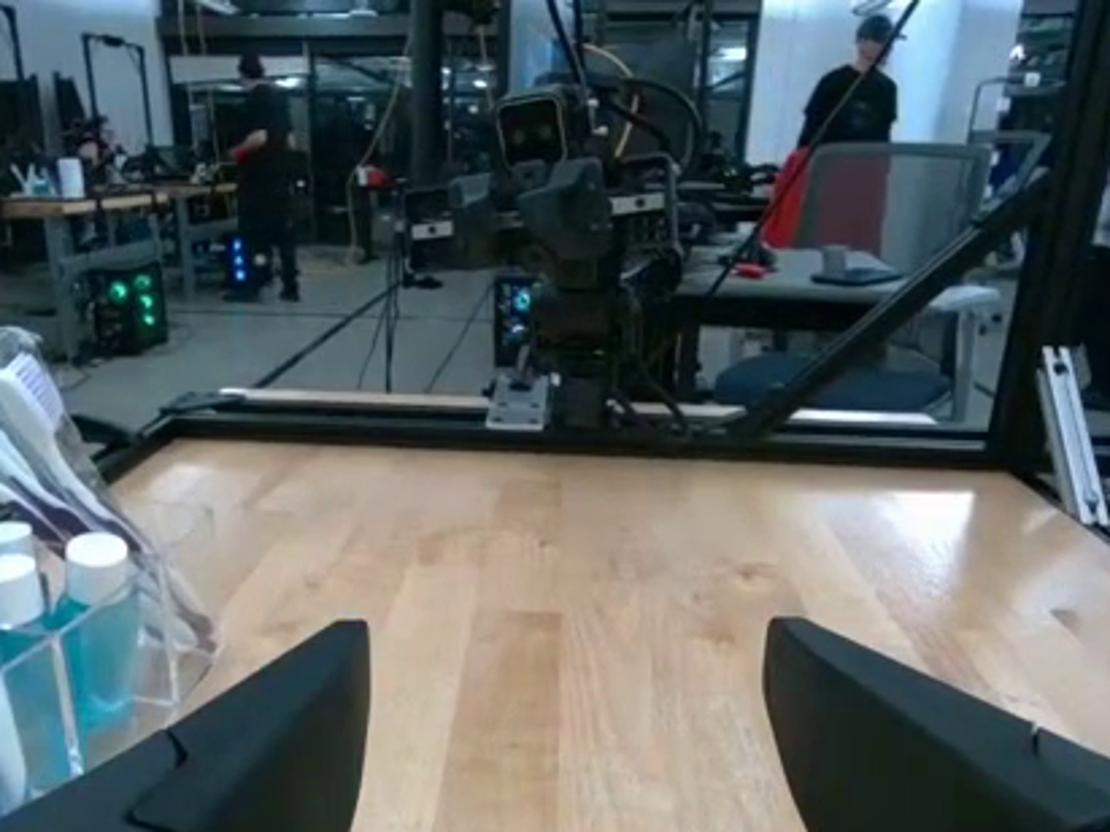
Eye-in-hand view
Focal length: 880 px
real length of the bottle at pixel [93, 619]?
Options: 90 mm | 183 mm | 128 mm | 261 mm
90 mm

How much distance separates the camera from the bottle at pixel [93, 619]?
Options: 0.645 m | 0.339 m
0.339 m

